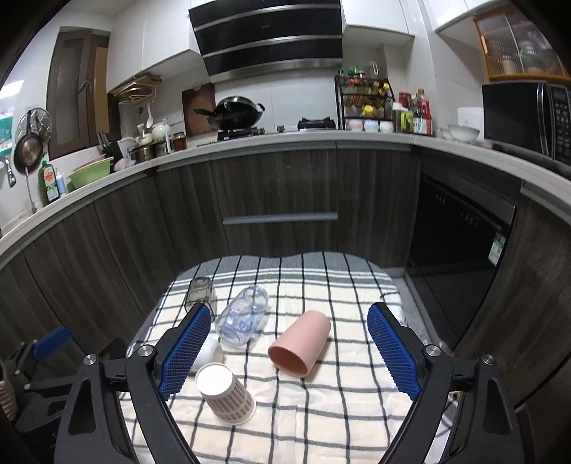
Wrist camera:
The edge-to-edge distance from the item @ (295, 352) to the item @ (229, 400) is 76 mm.
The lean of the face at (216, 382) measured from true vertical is 85 deg.
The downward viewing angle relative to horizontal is 25 deg.
